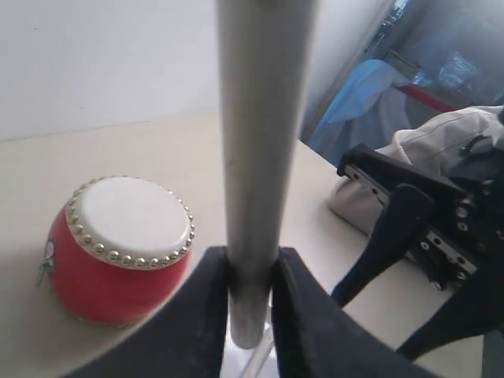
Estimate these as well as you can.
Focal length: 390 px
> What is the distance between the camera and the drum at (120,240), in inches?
13.4 inches
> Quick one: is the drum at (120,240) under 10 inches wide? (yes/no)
yes
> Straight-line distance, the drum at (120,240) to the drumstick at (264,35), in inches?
12.4 inches
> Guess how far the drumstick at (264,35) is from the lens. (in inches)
2.3 inches
